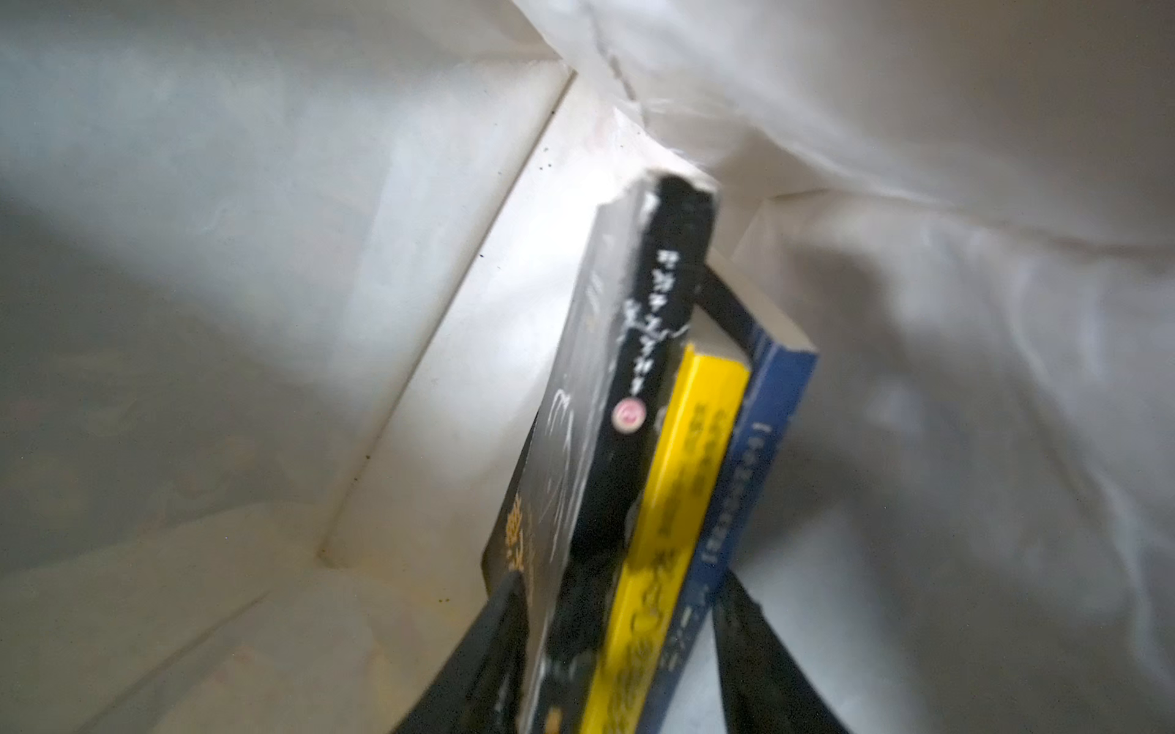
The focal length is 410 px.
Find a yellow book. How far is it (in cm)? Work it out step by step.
Position in the image: (716, 365)
Opposite edges: (636, 520), (698, 537)
Apparent size = √((698 − 636)² + (537 − 520)²) = 64 px
Real size ≈ 1.2 cm
Depth = focal length × real size / apparent size = 410 × 1.2 / 64 = 7.7 cm
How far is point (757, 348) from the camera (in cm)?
7.4
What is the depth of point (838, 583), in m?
0.164
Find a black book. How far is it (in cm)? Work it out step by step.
Position in the image: (581, 472)
Opposite edges: (526, 657), (659, 174)
Apparent size = √((659 − 526)² + (657 − 174)²) = 501 px
Real size ≈ 9.5 cm
Depth = focal length × real size / apparent size = 410 × 9.5 / 501 = 7.8 cm
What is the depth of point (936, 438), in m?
0.154
